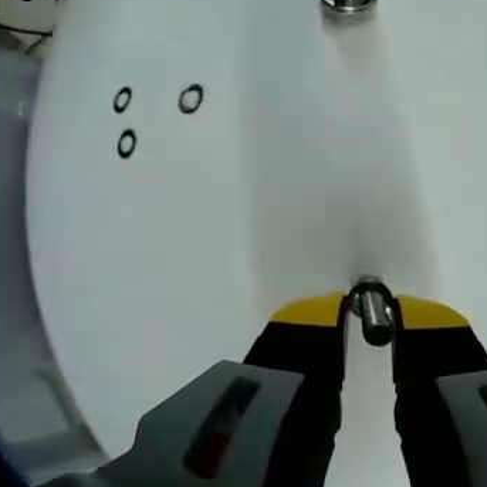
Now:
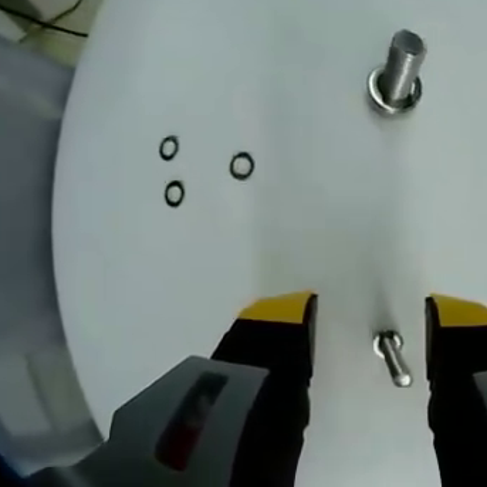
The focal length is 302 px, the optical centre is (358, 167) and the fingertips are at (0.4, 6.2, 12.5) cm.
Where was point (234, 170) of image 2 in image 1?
[184, 105]
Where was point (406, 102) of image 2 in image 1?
[362, 1]
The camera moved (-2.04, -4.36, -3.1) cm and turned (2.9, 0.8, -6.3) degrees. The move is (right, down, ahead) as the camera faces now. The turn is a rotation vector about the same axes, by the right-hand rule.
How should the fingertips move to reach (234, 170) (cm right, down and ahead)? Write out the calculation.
Match in image 1: (184, 105)
Lens distortion: too large to triangulate
Estimated depth: about 19.1 cm
Right of the camera: about -8.3 cm
Down from the camera: about 0.2 cm
Offset = (right, down, depth) - fingertips = (-8.3, 0.2, 19.1) - (0.4, 6.2, 12.5) = (-8.7, -6.0, 6.6) cm
Between the fingers? no
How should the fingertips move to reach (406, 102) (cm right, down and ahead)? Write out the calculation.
Match in image 1: (362, 1)
Lens distortion: too large to triangulate
Estimated depth: about 19.0 cm
Right of the camera = (x - centre x) * depth / focal length = (406 - 358) * 19.0 / 302 = 3.0 cm
Down from the camera = (y - centre y) * depth / focal length = (102 - 167) * 19.0 / 302 = -4.1 cm
Offset = (right, down, depth) - fingertips = (3.0, -4.1, 19.0) - (0.4, 6.2, 12.5) = (2.6, -10.3, 6.5) cm
Between the fingers? no
